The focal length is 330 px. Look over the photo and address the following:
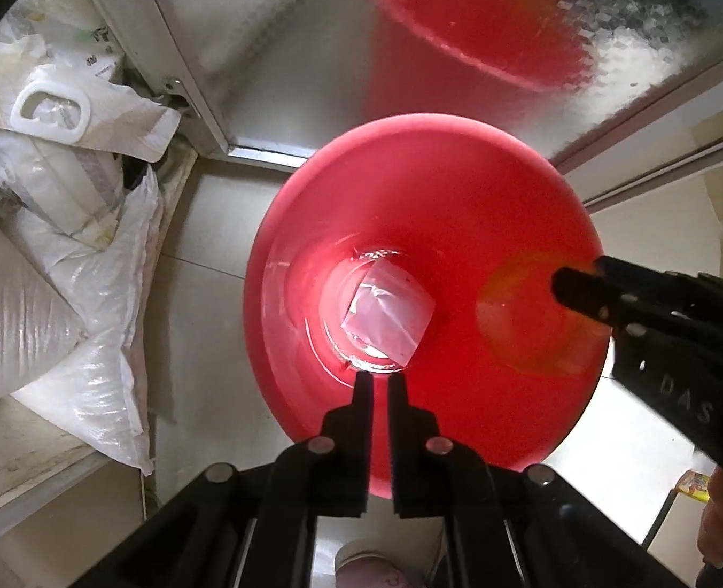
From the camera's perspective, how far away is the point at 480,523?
1.84 inches

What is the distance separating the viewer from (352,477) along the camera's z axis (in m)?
0.069

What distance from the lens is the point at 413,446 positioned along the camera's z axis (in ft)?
0.255

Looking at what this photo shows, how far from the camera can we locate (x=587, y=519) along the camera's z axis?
0.146ft

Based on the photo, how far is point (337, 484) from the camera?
6.7 centimetres

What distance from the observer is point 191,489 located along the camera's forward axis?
0.057 meters
